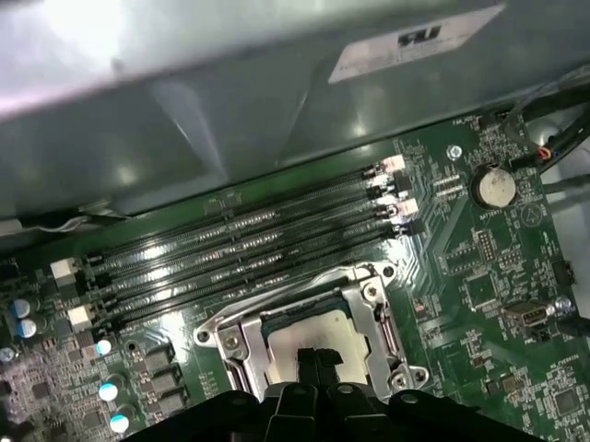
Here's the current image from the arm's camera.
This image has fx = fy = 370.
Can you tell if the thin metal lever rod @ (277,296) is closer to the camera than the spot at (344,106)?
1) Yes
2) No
2
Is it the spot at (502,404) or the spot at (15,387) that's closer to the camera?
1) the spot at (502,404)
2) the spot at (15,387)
2
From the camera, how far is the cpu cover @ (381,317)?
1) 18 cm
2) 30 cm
1
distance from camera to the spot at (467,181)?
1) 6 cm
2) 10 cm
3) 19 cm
3
